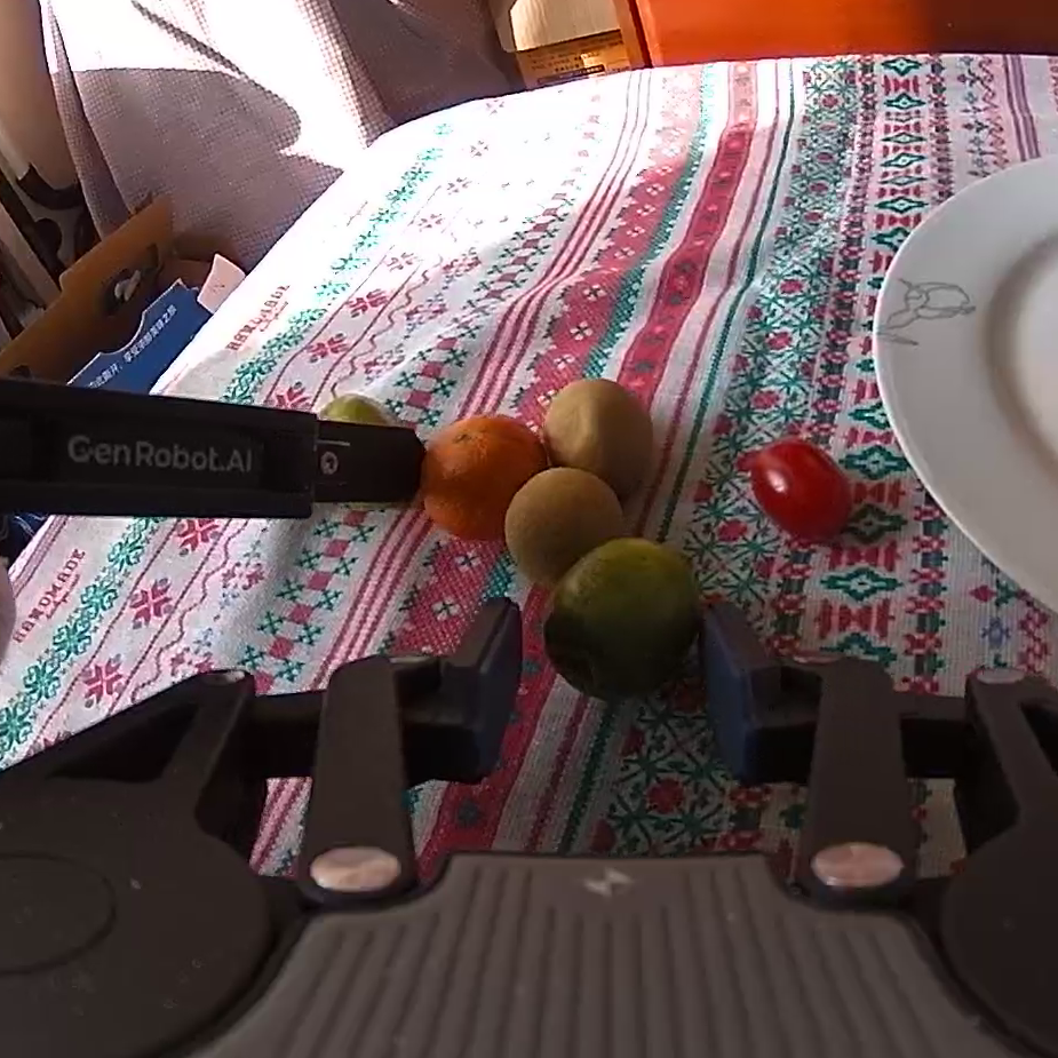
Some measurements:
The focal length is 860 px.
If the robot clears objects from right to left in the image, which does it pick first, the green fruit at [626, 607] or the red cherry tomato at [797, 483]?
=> the red cherry tomato
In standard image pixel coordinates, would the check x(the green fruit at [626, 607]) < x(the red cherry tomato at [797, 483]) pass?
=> yes
